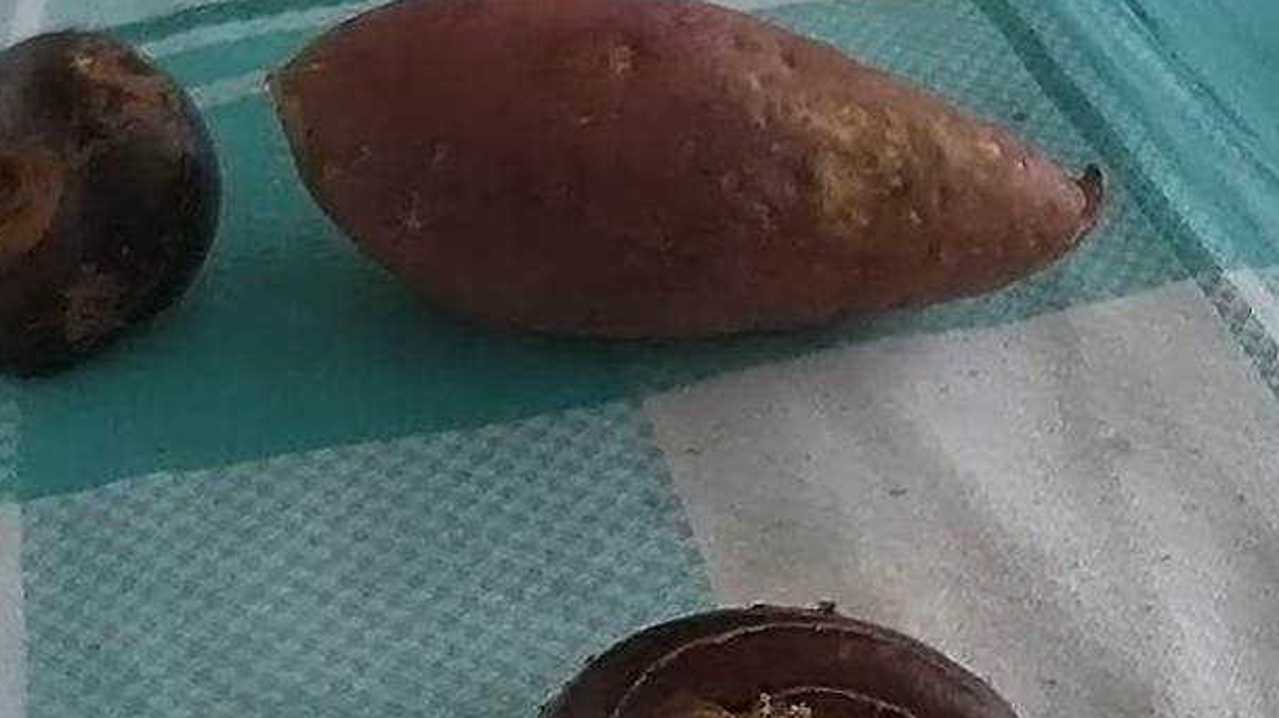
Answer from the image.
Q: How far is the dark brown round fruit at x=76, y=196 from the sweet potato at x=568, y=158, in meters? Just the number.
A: 0.057
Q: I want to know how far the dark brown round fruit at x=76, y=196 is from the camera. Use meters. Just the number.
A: 0.140
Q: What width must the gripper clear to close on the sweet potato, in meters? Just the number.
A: 0.037
